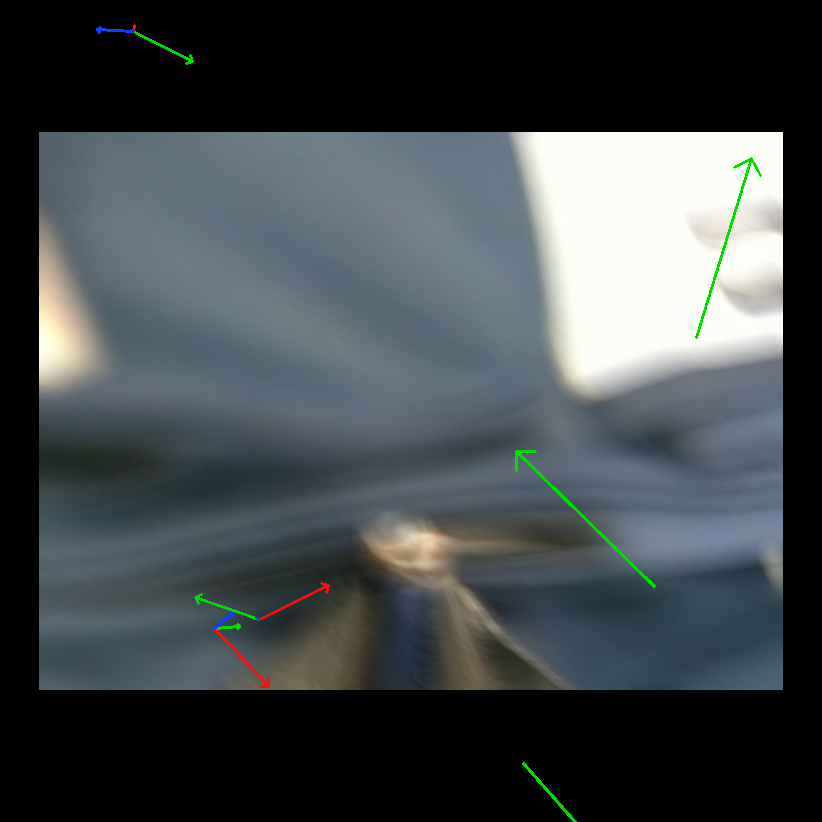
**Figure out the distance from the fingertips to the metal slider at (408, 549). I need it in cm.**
Approx. 1.0 centimeters

